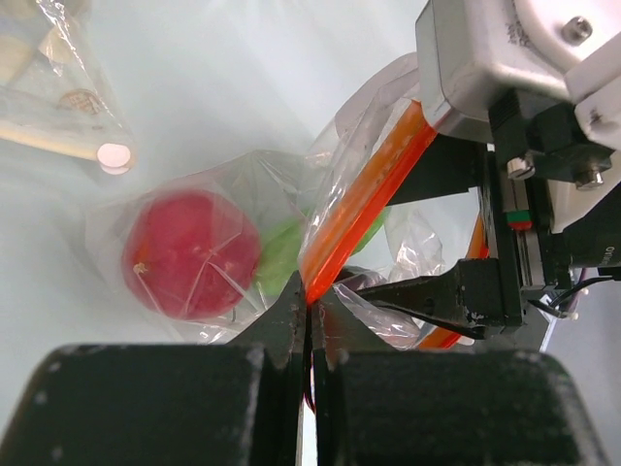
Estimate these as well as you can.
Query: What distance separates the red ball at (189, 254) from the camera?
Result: 24.2 cm
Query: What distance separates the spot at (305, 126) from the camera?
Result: 33.4 cm
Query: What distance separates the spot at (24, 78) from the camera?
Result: 22.7 cm
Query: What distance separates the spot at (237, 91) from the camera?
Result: 30.8 cm
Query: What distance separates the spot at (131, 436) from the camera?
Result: 3.0 cm
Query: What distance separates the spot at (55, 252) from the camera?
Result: 22.6 cm
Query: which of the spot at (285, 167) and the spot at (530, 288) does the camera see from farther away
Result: the spot at (285, 167)
